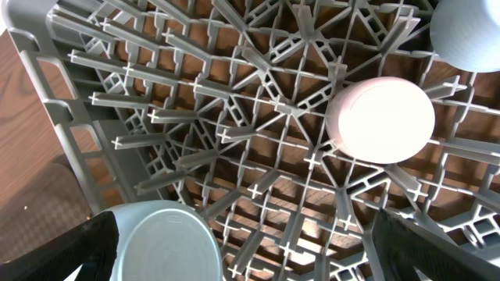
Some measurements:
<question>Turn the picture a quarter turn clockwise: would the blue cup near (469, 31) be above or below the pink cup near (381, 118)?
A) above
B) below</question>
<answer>B</answer>
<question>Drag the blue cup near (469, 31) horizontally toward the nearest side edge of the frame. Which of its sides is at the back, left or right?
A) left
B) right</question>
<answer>A</answer>
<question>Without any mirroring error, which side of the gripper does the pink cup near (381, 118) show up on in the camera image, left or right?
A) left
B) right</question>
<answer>B</answer>
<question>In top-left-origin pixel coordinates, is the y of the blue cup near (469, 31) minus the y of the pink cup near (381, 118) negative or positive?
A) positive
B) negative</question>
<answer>B</answer>
